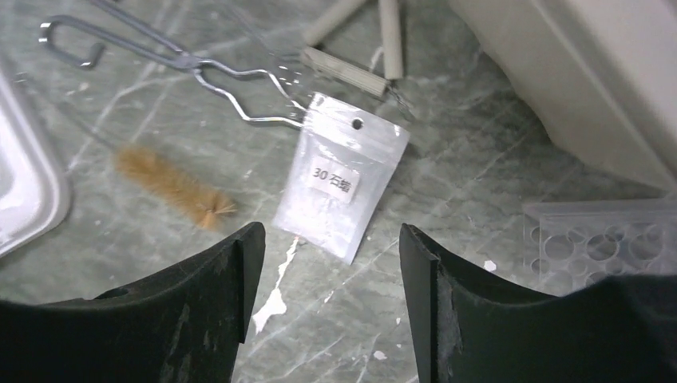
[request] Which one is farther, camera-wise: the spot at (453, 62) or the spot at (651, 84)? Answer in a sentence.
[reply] Of the pair the spot at (453, 62) and the spot at (651, 84), the one farther out is the spot at (453, 62).
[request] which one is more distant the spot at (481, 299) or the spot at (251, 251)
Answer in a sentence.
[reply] Out of the spot at (481, 299) and the spot at (251, 251), the one further from the camera is the spot at (251, 251).
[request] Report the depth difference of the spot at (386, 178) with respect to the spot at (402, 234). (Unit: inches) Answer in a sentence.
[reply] Along the optical axis, the spot at (386, 178) is offset behind the spot at (402, 234) by 2.2 inches.
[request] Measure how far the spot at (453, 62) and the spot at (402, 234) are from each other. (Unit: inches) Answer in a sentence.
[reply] Taking depth into account, the spot at (453, 62) and the spot at (402, 234) are 4.6 inches apart.
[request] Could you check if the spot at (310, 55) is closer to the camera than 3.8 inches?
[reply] no
